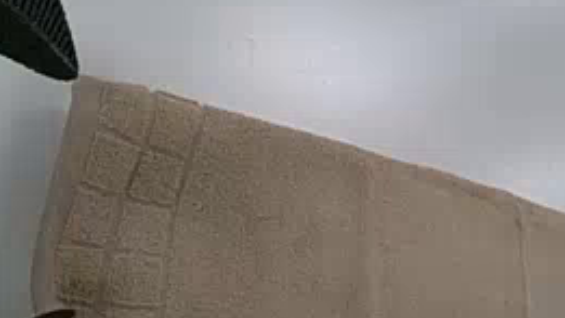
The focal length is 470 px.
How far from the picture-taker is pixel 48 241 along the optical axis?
21.8 cm

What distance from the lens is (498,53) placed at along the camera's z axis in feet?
1.780

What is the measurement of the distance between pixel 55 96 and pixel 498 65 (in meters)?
0.464

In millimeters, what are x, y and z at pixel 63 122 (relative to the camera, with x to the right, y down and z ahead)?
(-117, -19, 246)

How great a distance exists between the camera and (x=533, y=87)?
0.567 meters

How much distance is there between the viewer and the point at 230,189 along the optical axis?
0.288m

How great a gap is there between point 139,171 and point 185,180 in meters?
0.029

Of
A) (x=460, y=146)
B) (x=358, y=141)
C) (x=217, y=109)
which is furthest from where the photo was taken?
(x=460, y=146)

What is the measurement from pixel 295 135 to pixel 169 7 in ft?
0.383

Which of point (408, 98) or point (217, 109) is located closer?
point (217, 109)

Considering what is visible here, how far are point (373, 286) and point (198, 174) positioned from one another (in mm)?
150

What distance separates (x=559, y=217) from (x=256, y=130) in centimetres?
36.5

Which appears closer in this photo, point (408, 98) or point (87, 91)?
point (87, 91)

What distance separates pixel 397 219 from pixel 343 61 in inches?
5.28

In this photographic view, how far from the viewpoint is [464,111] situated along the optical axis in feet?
1.535

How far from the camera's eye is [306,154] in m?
0.325

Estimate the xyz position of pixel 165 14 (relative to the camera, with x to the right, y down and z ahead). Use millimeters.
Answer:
(-76, -93, 305)

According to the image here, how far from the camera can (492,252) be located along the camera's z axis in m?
0.417

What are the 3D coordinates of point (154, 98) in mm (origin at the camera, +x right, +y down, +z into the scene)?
(-71, -33, 260)

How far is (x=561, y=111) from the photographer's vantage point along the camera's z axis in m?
0.592

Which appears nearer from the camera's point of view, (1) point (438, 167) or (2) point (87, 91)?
(2) point (87, 91)

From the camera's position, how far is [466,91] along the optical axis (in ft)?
1.579

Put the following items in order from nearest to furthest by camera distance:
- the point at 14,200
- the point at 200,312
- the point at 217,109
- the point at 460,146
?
the point at 14,200 → the point at 200,312 → the point at 217,109 → the point at 460,146
